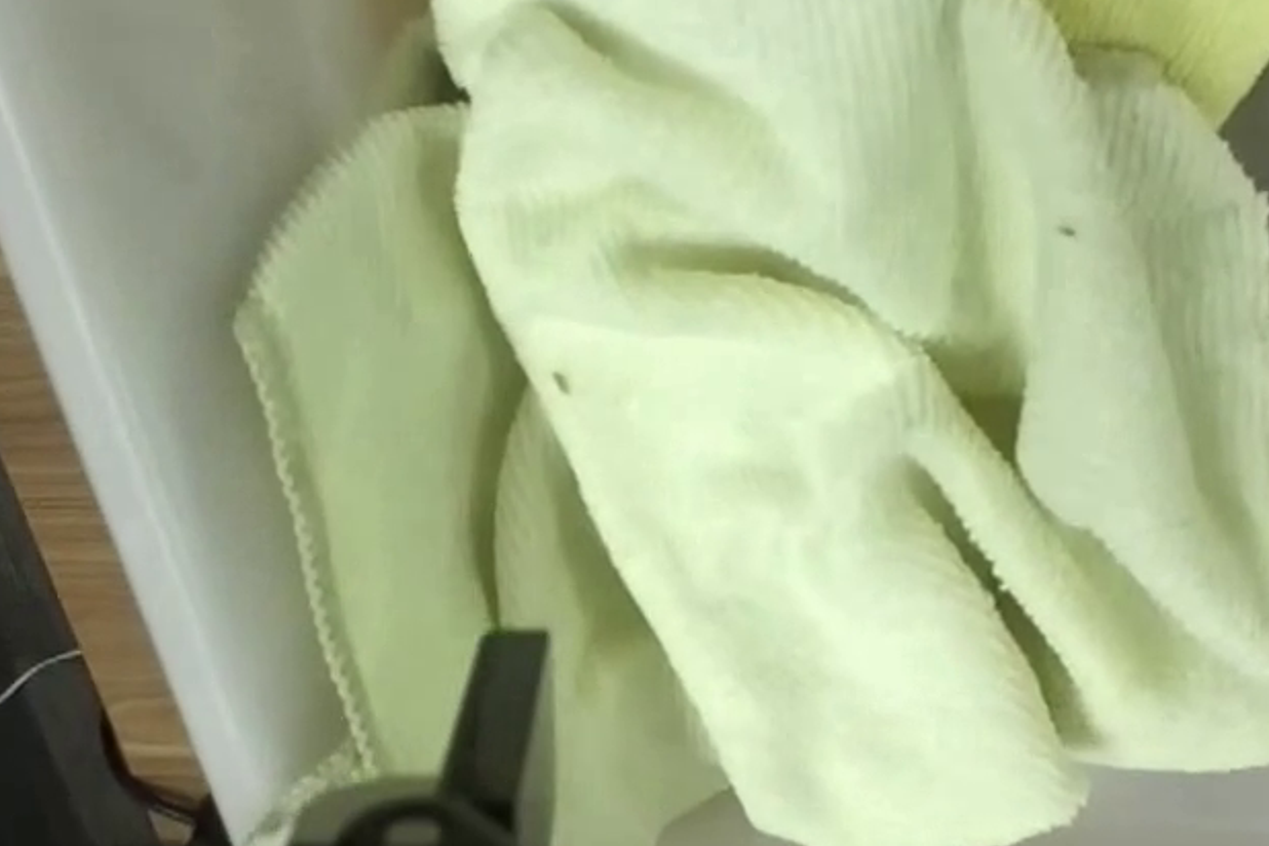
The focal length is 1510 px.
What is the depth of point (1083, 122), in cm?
19.6
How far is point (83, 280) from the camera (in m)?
0.20
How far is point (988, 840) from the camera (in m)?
0.26
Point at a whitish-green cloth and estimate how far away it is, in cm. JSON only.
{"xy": [777, 354], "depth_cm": 21.9}
